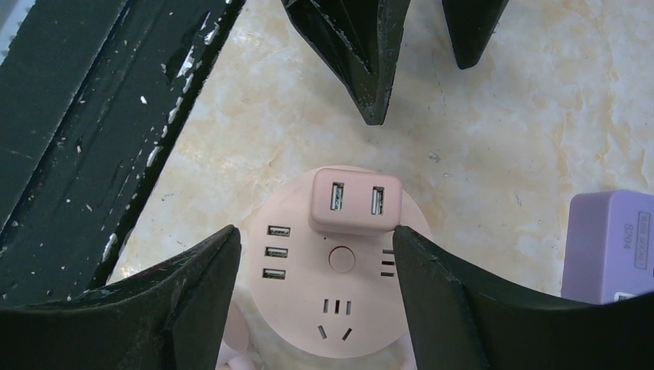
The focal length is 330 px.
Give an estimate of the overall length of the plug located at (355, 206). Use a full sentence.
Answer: The span of the plug located at (355, 206) along its longest direction is 0.040 m.
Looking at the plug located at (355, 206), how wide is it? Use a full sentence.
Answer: The physical width of the plug located at (355, 206) comes out to 0.028 m.
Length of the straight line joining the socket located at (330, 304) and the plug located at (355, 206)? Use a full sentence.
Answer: Measured in 3D, the distance from the socket located at (330, 304) to the plug located at (355, 206) is 0.070 m.
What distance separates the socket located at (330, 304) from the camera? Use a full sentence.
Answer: The socket located at (330, 304) lies at roughly 0.185 m from the camera.
